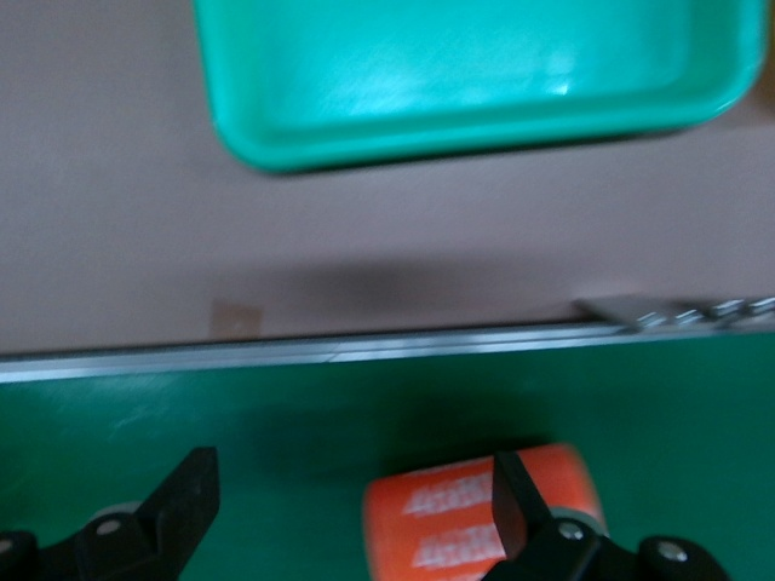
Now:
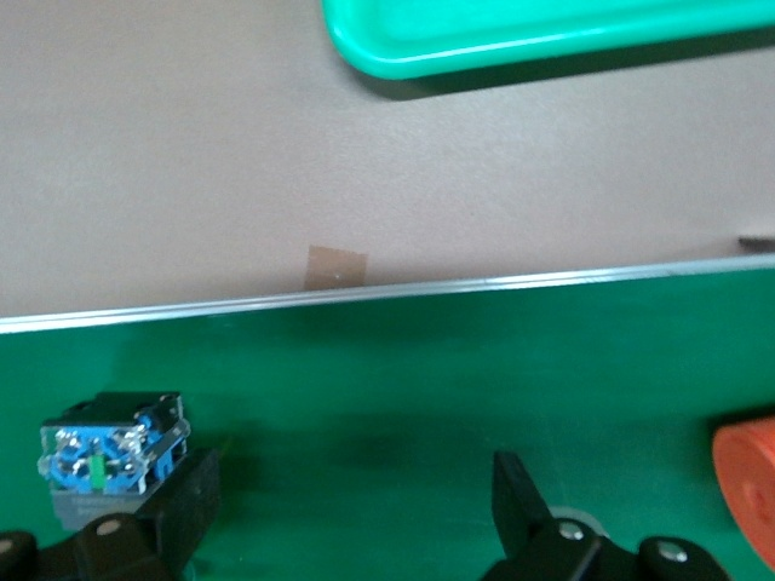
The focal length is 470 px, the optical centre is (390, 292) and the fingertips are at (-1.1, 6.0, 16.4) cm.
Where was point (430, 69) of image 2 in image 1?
[303, 161]
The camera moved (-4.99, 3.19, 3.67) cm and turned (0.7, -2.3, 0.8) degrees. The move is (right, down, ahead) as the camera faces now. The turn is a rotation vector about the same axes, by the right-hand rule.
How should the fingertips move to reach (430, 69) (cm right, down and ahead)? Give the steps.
Same point in image 1: (303, 161)
Lens distortion: small
With the camera's turn undone = (303, 161) rotated by (-0.7, 2.3, -0.8) degrees = (321, 169)
Shift in x = 321 - 430 = -109 px
Pixels from centre = 321 - 390 = -69 px
Depth = (focal length · move right - pixels from centre · move ahead) / shift = (470 · (-4.99) - (-69) · 3.67) / (-109) = (-2345.3 - (-253.23)) / (-109) = -2092.07 / (-109) = 19.2 cm
Right of the camera = (x - centre x) · depth / focal length = (430 - 390) · 19.2 / 470 = 1.6 cm
Down from the camera = (y - centre y) · depth / focal length = (69 - 292) · 19.2 / 470 = -9.1 cm
Offset = (right, down, depth) - fingertips = (1.6, -9.1, 19.2) - (-1.1, 6.0, 16.4) = (2.7, -15.1, 2.8) cm
Is that point where the fingertips would close? no
